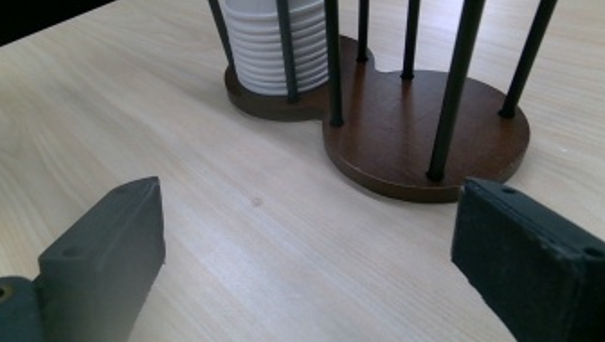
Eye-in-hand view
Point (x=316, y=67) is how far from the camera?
24.7 cm from the camera.
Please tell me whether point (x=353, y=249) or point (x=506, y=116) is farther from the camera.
Farther: point (x=506, y=116)
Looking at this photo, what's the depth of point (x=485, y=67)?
Around 27.6 cm.
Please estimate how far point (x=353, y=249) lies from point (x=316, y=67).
It comes to 12.3 cm.
